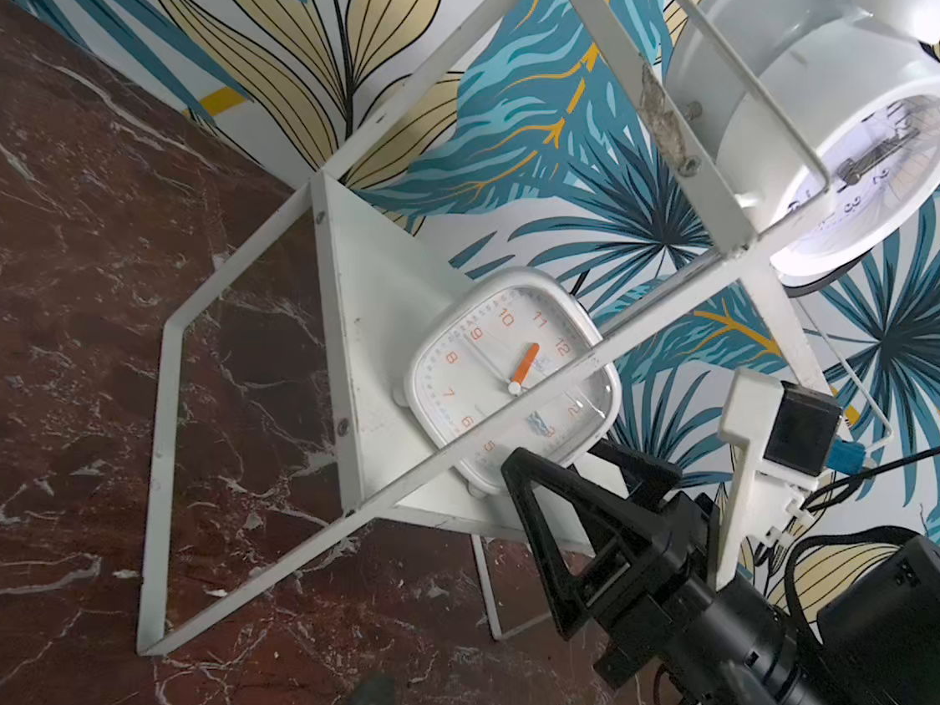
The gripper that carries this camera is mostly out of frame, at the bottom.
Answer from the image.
Estimate the distance between the fingertips and the clock near <518, 329>. Answer in cm. Answer in JSON. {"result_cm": 18.0}
